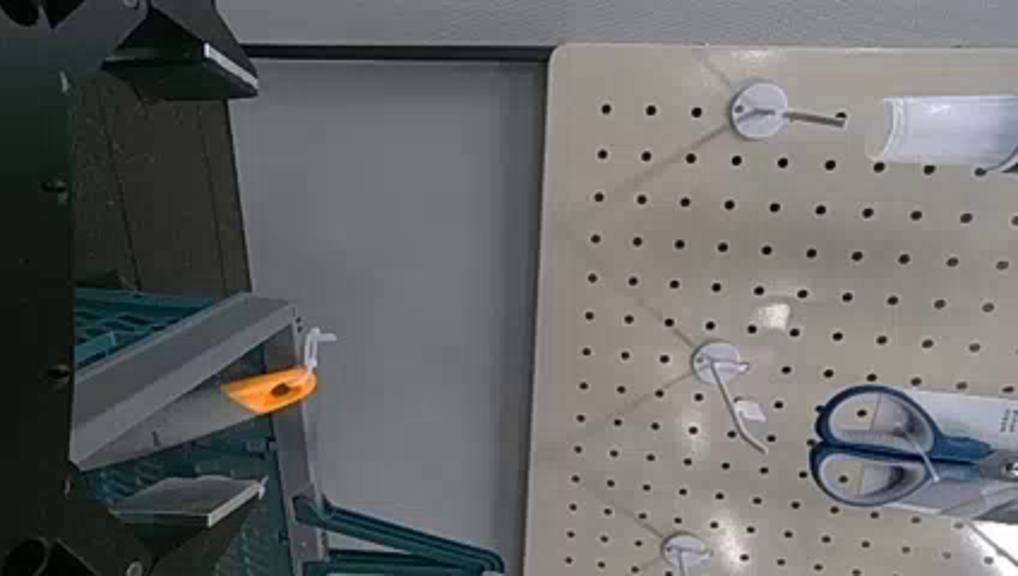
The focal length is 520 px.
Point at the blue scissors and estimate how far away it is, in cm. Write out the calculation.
Position in the image: (911, 454)
Edge pixels: (901, 391), (919, 488)
Size in the image = √((919 − 901)² + (488 − 391)²) = 99 px
Real size ≈ 5.8 cm
Depth = focal length × real size / size in the image = 520 × 5.8 / 99 = 30.5 cm
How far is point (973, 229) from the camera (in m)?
0.33
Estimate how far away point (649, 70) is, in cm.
33.0
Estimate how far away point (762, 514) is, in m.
0.42
